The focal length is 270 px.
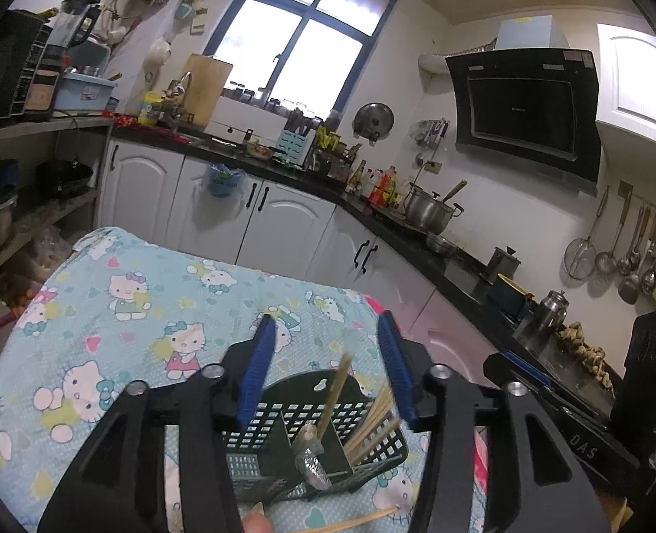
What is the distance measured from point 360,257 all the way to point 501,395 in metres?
1.069

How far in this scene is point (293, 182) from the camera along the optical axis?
4.255 ft

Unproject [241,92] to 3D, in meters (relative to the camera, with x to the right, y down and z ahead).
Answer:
(-0.582, -1.182, 1.468)

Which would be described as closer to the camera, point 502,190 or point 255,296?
point 255,296

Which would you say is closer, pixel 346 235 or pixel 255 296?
pixel 255 296

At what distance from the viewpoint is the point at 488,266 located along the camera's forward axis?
969mm

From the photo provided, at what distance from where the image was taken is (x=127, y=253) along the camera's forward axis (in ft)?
1.475

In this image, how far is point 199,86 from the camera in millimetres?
1270

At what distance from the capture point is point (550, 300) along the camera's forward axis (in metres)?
0.641

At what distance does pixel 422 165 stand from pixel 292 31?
1.404 meters

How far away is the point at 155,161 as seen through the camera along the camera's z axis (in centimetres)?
100.6

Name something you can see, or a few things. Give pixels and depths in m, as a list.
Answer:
- light blue cartoon-cat tablecloth (127, 294): 0.369 m

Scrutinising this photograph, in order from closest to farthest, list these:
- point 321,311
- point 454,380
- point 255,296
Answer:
point 454,380 → point 255,296 → point 321,311

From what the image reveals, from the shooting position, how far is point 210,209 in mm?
1214

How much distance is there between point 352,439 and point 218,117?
184.6cm

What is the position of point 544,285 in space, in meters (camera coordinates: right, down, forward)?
(0.910, 0.089, 0.851)

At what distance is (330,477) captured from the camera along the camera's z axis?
0.183m

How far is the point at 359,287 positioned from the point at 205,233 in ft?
2.685
